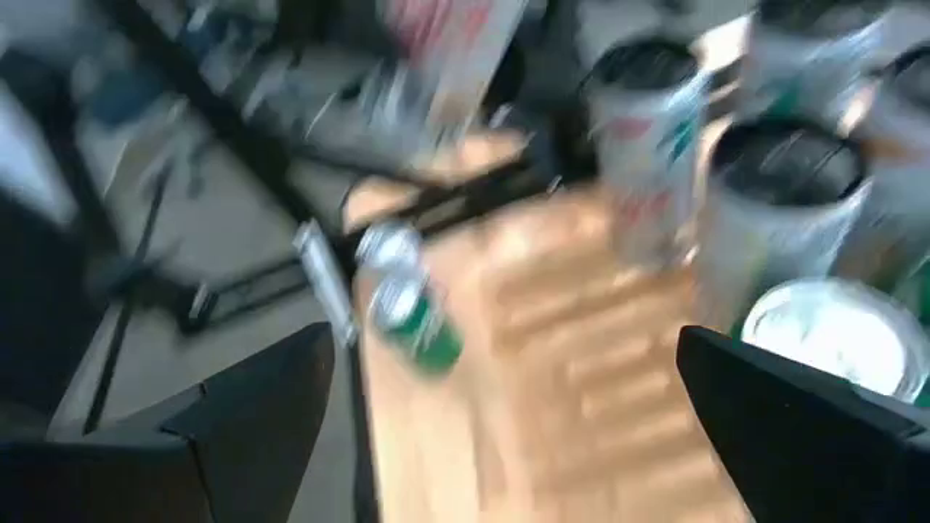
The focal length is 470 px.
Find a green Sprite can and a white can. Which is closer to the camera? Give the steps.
Green Sprite can: at (404, 311), depth ≈ 45.8 cm
White can: at (647, 80), depth ≈ 23.7 cm
Comparison: 23.7 < 45.8
Closer: white can
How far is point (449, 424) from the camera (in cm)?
50.4
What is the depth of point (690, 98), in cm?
23.3
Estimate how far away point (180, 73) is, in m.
0.430
